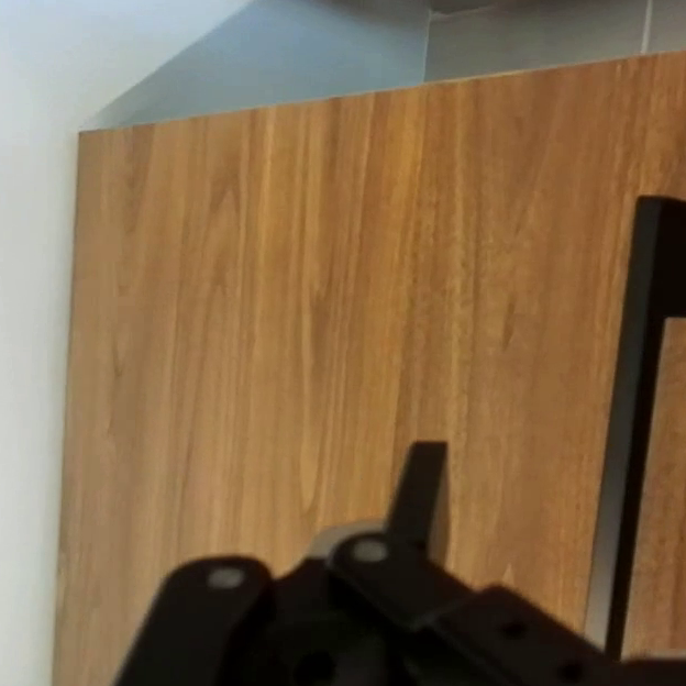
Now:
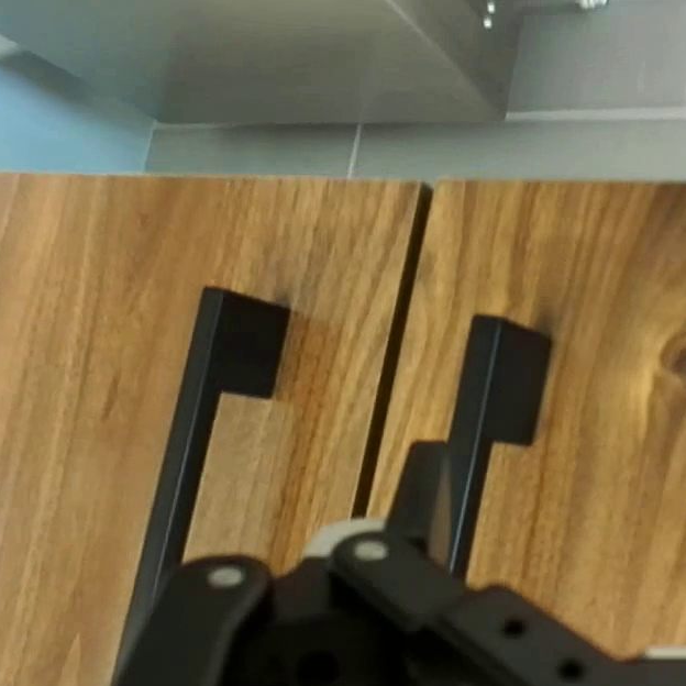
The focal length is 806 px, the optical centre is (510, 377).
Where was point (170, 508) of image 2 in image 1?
[627, 451]
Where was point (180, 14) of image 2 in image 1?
out of view
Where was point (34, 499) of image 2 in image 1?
[441, 429]
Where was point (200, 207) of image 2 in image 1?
[587, 99]
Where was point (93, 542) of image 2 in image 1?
[511, 474]
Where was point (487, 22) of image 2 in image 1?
out of view
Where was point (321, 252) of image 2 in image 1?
out of view
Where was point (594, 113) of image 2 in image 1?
out of view
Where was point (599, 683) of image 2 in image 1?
on the gripper
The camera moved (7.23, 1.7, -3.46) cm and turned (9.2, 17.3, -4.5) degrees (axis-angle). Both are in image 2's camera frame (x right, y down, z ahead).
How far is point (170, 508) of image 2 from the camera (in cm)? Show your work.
Match in image 1: (627, 451)
Lens distortion: small
Corrected for the turn = (627, 451) rotated by (-9.2, -17.3, 4.5) degrees = (370, 585)
Shift in x = 370 − 170 = 200 px
Pixels from centre = 370 − 510 = -140 px
Depth = (focal length × move right − pixels from centre × move ahead) ÷ shift = (806 × 7.23 − (-140) × (-3.46)) ÷ 200 = (5827.38 − 484.4) ÷ 200 = 5342.98 ÷ 200 = 26.7 cm
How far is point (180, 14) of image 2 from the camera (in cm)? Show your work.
Match in image 1: out of view, so can't triangulate
Estimated depth ≈ 60.6 cm
